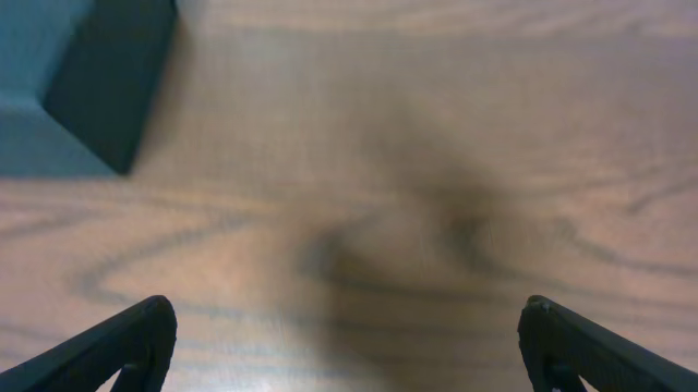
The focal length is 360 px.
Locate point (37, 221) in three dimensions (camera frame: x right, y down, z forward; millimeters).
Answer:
(-206, 18, 234)

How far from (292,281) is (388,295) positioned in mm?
60

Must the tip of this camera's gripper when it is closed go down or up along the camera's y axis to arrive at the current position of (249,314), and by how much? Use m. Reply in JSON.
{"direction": "down", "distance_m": 0.037}

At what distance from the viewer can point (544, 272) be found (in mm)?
224

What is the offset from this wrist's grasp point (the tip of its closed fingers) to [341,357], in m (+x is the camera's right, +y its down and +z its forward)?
(-0.002, 0.059, 0.107)

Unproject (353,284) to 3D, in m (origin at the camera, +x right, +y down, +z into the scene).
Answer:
(0.005, 0.056, 0.220)

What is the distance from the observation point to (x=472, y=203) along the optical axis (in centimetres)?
24.5

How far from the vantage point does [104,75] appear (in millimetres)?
223

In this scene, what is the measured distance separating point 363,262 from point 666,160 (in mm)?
242

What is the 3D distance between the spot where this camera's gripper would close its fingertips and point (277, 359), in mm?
127

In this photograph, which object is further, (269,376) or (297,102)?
(297,102)

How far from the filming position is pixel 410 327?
209mm

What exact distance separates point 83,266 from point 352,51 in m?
0.26

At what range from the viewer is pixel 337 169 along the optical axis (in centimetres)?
25.5

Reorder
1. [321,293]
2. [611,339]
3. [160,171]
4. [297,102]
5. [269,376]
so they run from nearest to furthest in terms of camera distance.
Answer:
[611,339]
[269,376]
[321,293]
[160,171]
[297,102]

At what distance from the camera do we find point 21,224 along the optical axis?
23.2 cm

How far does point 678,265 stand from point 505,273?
0.378 ft

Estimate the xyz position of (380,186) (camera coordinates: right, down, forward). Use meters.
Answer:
(0.024, -0.005, 0.249)

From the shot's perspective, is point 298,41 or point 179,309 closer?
point 179,309

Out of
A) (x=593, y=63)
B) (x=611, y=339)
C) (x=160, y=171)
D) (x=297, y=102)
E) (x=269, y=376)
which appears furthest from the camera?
(x=593, y=63)

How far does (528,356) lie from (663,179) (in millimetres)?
251

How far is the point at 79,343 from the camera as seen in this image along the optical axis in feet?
0.21

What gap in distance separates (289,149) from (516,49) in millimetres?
220

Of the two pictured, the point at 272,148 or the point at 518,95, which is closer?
the point at 272,148

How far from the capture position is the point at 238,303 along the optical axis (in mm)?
214

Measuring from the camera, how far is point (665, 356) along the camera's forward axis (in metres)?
0.20

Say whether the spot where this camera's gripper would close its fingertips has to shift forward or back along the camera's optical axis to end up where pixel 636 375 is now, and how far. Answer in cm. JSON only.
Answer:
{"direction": "back", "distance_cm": 3.4}
